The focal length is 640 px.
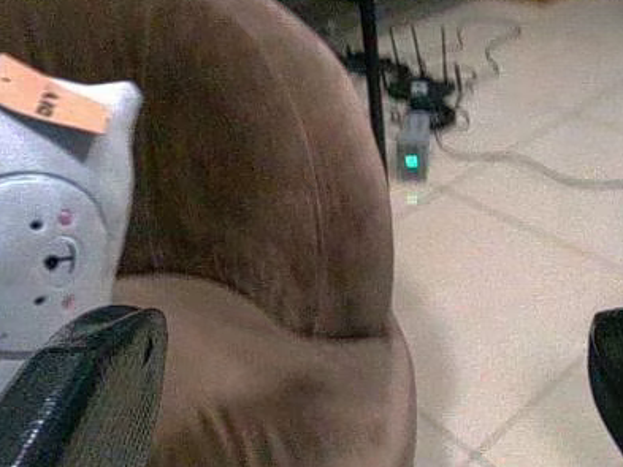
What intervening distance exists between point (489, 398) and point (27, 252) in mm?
903

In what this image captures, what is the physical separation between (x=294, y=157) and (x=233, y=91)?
0.105 m

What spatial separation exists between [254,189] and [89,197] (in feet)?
1.151

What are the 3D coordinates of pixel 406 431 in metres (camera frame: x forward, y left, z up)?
(0.625, -0.093, -0.196)

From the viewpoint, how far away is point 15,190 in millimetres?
272

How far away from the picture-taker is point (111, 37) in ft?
2.413

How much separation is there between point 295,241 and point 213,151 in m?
0.141

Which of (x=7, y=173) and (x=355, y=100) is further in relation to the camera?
(x=355, y=100)

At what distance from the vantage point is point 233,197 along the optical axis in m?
0.679

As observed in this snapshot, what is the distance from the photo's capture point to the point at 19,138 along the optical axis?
292mm

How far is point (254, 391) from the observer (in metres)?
0.620

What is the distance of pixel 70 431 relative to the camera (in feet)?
0.214

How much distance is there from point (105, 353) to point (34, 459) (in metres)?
0.018

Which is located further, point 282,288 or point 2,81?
point 282,288

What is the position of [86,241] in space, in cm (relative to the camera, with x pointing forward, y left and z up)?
(29.3, 10.2, -0.4)

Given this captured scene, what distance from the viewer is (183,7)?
2.356 feet

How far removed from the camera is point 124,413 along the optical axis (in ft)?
0.265

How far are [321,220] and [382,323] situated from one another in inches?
5.91

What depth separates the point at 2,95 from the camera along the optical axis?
29.6 centimetres

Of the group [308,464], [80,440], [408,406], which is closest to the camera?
[80,440]

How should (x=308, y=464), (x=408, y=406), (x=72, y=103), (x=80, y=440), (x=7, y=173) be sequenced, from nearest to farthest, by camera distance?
(x=80, y=440), (x=7, y=173), (x=72, y=103), (x=308, y=464), (x=408, y=406)

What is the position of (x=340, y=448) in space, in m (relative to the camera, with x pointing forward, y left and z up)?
(0.573, -0.025, -0.196)

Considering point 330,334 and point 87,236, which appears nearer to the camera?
point 87,236
